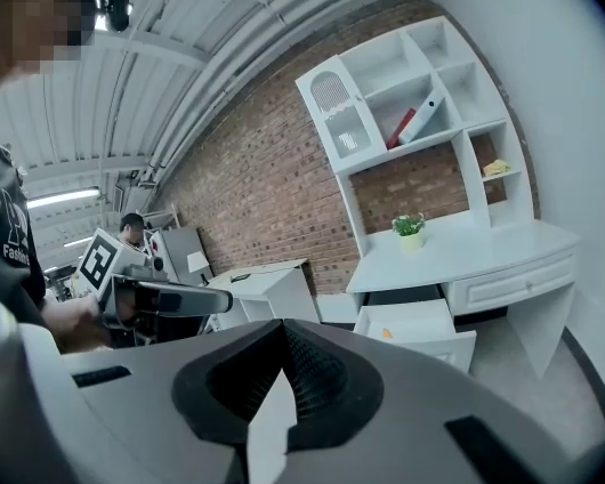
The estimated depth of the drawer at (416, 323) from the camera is 0.61 m.
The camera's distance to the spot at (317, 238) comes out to 1.43 m.
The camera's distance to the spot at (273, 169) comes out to 1.44 m.
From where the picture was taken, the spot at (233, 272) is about 1.84 m away.
